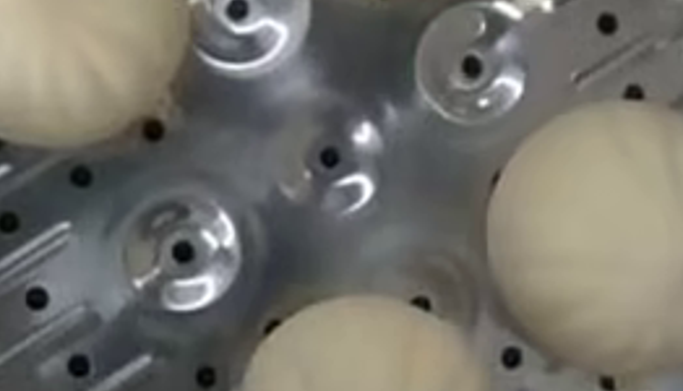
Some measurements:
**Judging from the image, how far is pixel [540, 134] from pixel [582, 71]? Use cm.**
3.3

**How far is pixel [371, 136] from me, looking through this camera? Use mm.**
257

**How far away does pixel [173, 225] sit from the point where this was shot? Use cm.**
25.0

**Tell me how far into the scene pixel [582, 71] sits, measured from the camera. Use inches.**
10.3

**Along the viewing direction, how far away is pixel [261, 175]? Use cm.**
25.3

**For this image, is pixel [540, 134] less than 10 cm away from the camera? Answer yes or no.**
no

